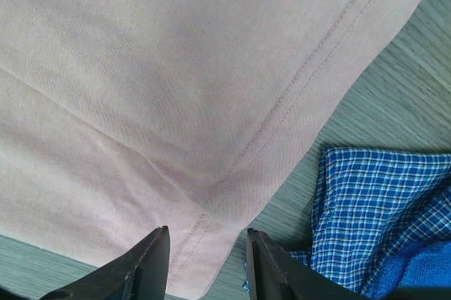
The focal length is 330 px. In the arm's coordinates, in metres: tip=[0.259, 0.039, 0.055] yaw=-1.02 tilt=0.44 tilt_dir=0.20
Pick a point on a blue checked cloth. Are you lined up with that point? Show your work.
Blue checked cloth: pixel (381, 200)
Spot straight below the gripper: (202, 212)
Error right in the picture ≈ 0.108 m
Error up in the picture ≈ -0.005 m, ignoring height (the point only appears above the landing spot because of the viewpoint)
Picture right, in the arm's axes = (cos(yaw), sin(yaw)) = (cos(-1.02), sin(-1.02)) = (0.523, -0.852)
Picture up, in the arm's axes = (-sin(yaw), cos(yaw)) = (0.852, 0.523)
Move = error right × picture right + error up × picture up = 0.108 × (0.523, -0.852) + (-0.005) × (0.852, 0.523) = (0.052, -0.095) m
Target = tip + move = (0.259, 0.039) + (0.052, -0.095) = (0.311, -0.056) m
Length of the move = √(0.052² + (-0.095)²) = 0.108 m
Lined up (within 0.02 m)? 0.108 ≥ 0.02, so no
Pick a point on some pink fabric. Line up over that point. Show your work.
Pink fabric: pixel (110, 117)
Spot straight below the gripper: (202, 212)
Error right in the picture ≈ -0.042 m
Error up in the picture ≈ 0.046 m
Picture right, in the arm's axes = (cos(yaw), sin(yaw)) = (cos(-1.02), sin(-1.02)) = (0.523, -0.852)
Picture up, in the arm's axes = (-sin(yaw), cos(yaw)) = (0.852, 0.523)
Move = error right × picture right + error up × picture up = -0.042 × (0.523, -0.852) + 0.046 × (0.852, 0.523) = (0.017, 0.060) m
Target = tip + move = (0.259, 0.039) + (0.017, 0.060) = (0.276, 0.099) m
Length of the move = √(0.017² + 0.060²) = 0.062 m
Lined up to begin with (within 0.02 m)? 0.062 ≥ 0.02, so no
